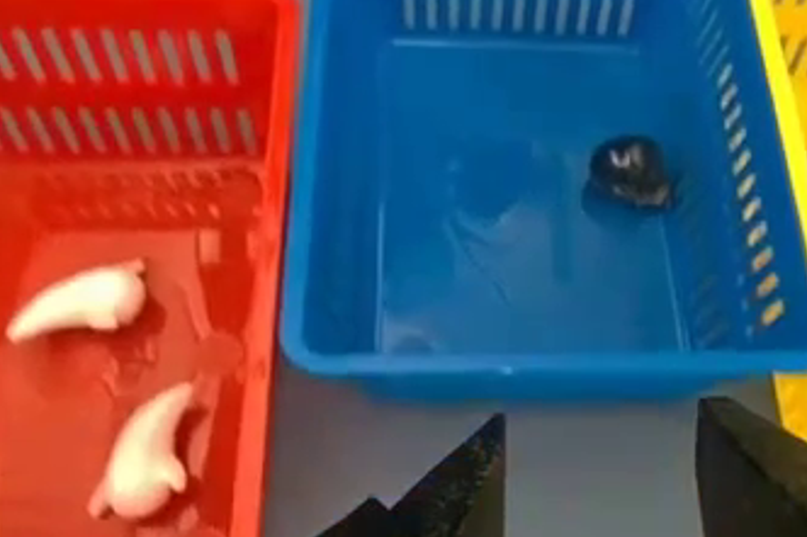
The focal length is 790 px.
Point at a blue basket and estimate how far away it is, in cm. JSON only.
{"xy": [533, 20], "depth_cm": 25.6}
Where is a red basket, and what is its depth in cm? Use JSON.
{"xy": [8, 132], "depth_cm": 21.6}
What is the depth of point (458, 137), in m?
0.24
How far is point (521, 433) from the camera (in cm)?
20.6
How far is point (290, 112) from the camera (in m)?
0.18
